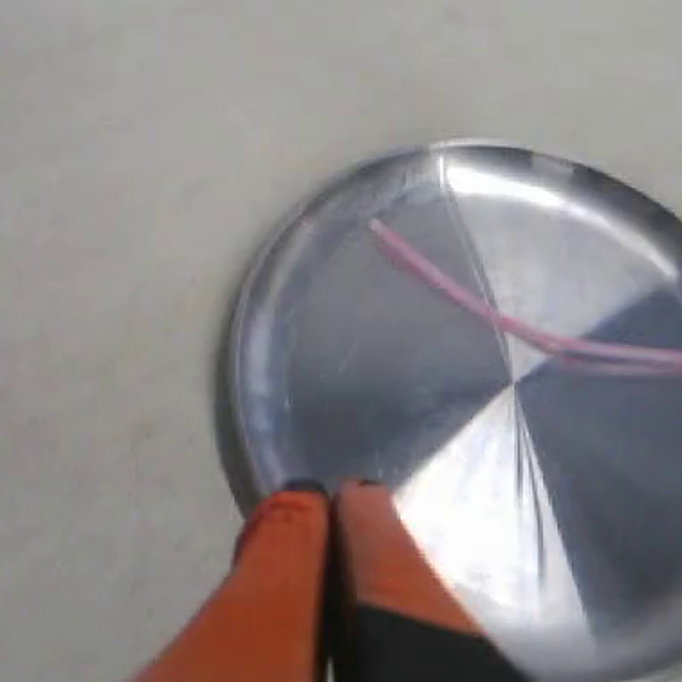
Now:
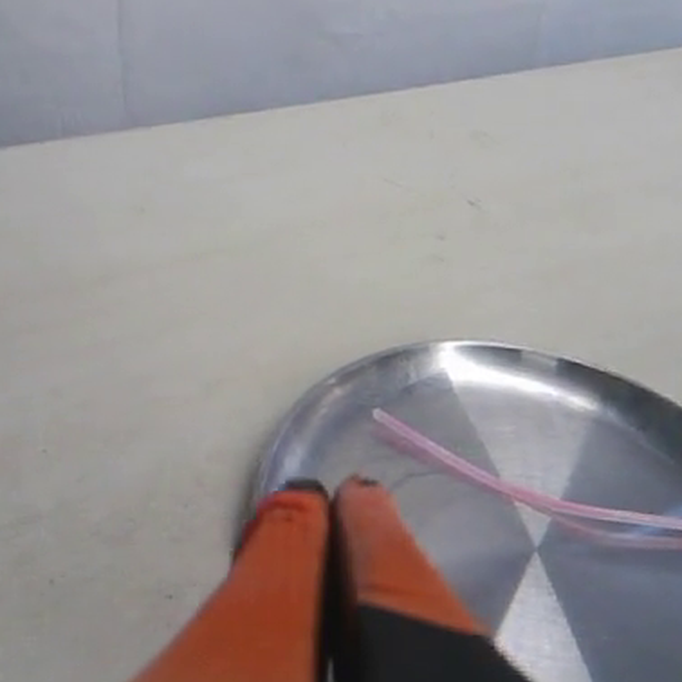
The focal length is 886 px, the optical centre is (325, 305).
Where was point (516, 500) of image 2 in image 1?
[503, 330]
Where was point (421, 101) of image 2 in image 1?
out of view
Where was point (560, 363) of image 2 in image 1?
[575, 169]
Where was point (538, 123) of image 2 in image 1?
out of view
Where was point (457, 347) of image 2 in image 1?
[460, 147]
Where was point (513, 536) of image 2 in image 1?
[491, 366]
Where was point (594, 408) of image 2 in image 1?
[603, 222]
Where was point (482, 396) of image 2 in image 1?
[483, 205]
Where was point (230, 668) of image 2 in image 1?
on the gripper
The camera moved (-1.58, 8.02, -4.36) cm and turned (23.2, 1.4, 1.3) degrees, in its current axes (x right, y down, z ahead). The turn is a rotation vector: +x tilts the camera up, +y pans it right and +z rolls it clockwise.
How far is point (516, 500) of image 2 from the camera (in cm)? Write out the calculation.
Same point in image 1: (503, 330)
Lens distortion: small
Without the rotation = (503, 330) rotated by (-23.2, -1.4, -1.3) degrees = (502, 709)
Disparity in y = 709 - 500 = 209 px
Pixels from centre = 709 - 305 = 404 px
Depth = (focal length * move down - pixels from centre * move ahead) / disparity = (886 * 8.02 - 404 * (-4.36)) / 209 = (7105.72 - (-1761.44)) / 209 = 8867.16 / 209 = 42.4 cm
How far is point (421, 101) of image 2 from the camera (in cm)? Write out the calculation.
Same point in image 1: out of view, so can't triangulate
Estimated depth ~ 78.2 cm
